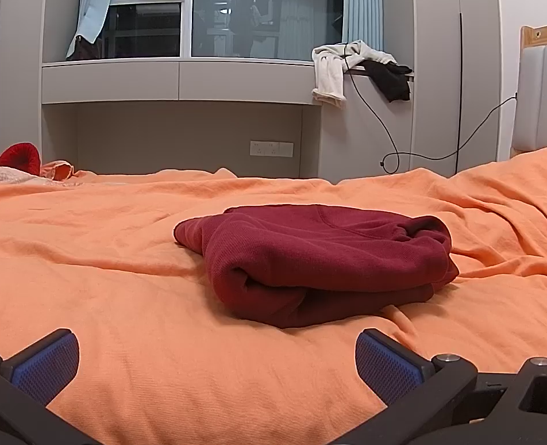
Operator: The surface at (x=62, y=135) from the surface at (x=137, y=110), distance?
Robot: Around 0.5 m.
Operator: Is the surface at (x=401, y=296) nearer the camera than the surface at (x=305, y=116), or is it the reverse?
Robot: The surface at (x=401, y=296), it seems.
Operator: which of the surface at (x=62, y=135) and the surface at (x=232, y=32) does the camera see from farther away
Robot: The surface at (x=232, y=32) is further.
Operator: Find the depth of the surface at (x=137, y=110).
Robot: I'd say 2.3 m.
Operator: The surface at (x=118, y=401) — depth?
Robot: 0.2 m.
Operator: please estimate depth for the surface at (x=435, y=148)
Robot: Close to 2.0 m.
